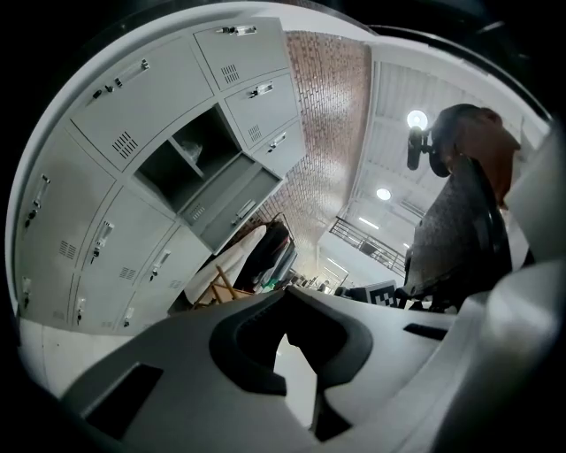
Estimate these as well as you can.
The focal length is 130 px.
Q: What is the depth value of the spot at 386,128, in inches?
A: About 103.4 inches
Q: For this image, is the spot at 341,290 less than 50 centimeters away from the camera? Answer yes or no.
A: Yes
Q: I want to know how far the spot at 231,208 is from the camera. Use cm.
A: About 53.2 centimeters
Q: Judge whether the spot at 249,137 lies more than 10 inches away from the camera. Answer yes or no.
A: Yes
